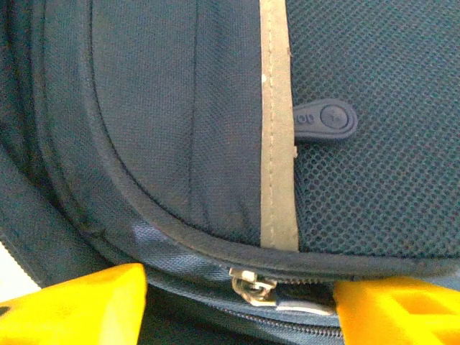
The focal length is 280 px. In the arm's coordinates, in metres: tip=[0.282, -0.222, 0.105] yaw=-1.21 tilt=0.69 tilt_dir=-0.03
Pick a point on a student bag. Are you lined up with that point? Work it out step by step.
Student bag: at (158, 108)
Where the gripper would land if it went straight down: (237, 279)
Offset right in the picture ≈ -0.028 m
Offset up in the picture ≈ 0.056 m
Picture right, in the arm's axes = (cos(yaw), sin(yaw)) = (cos(-1.21), sin(-1.21)) = (0.353, -0.936)
Picture up, in the arm's axes = (-sin(yaw), cos(yaw)) = (0.936, 0.353)
Move = offset right × picture right + offset up × picture up = -0.028 × (0.353, -0.936) + 0.056 × (0.936, 0.353) = (0.043, 0.046) m
Target = tip + move = (0.282, -0.222) + (0.043, 0.046) = (0.325, -0.176) m
Distance to move = √(0.043² + 0.046²) = 0.063 m
Lined up (within 0.02 m)? 0.063 ≥ 0.02, so no
